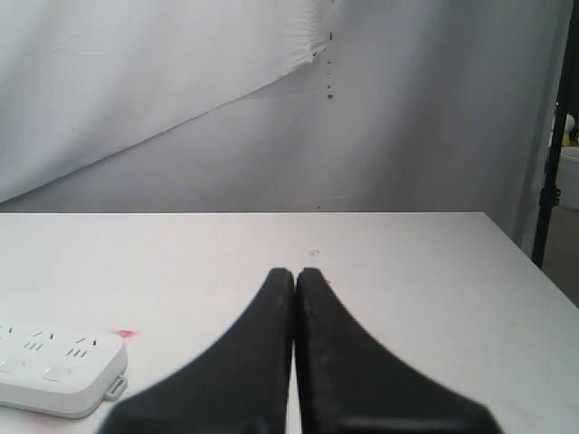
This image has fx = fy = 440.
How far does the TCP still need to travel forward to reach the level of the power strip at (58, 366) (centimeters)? Approximately 19.3 cm
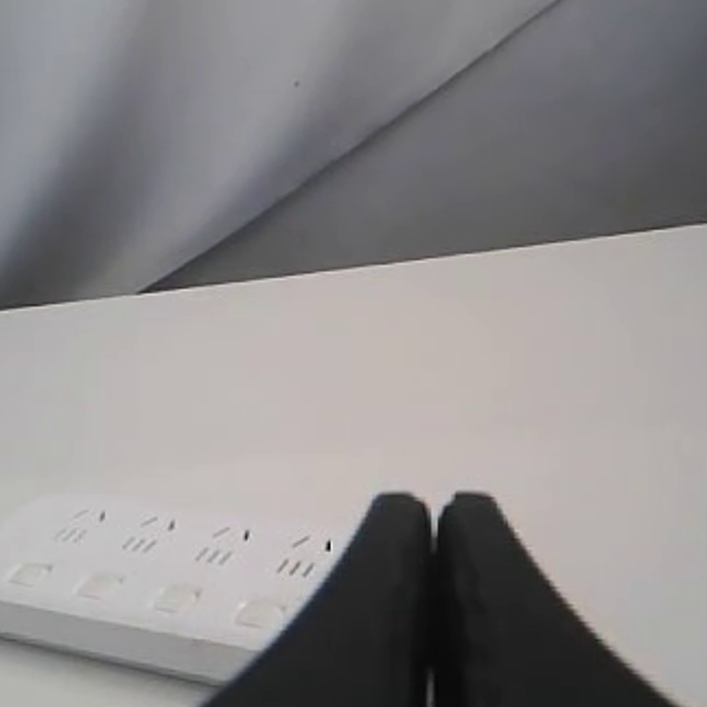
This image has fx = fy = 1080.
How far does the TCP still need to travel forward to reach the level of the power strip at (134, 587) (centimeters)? Approximately 27.4 cm
